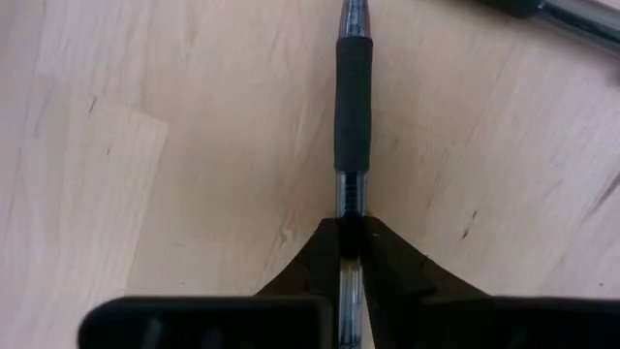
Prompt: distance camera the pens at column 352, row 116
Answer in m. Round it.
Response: 0.08 m

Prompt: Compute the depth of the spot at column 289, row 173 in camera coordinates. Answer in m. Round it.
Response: 0.09 m

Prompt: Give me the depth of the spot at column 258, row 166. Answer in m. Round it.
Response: 0.09 m

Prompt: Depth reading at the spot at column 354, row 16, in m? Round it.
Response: 0.08 m

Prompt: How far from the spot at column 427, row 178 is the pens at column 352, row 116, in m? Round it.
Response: 0.03 m

